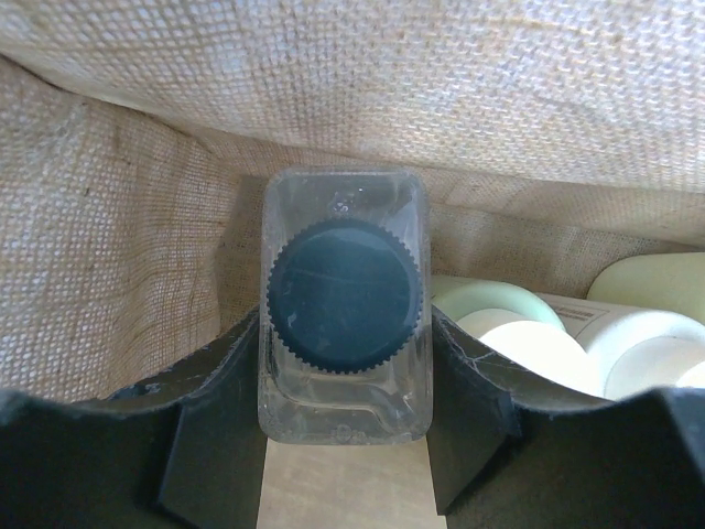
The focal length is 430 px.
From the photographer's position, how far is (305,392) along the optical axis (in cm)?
10.4

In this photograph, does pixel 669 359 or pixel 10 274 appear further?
pixel 669 359

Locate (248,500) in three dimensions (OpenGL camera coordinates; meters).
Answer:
(-0.023, -0.053, -0.096)

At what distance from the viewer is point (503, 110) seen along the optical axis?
0.105 meters

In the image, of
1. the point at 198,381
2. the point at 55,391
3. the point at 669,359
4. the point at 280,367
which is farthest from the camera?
the point at 669,359

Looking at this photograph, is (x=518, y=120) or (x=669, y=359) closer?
(x=518, y=120)

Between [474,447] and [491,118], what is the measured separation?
0.078m

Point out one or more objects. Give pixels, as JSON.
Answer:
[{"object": "clear bottle", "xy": [343, 297]}]

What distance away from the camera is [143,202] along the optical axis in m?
0.163

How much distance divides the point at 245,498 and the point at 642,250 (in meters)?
0.305

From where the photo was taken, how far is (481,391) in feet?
0.248

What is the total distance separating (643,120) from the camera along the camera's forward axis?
0.102 metres

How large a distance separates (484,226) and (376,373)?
21.3 centimetres

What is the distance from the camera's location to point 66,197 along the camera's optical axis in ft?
0.397

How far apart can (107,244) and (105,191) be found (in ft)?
0.060

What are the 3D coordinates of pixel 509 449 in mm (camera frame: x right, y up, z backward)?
(22, -25, -59)

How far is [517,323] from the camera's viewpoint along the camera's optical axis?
0.463 ft

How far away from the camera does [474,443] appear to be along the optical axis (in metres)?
0.074
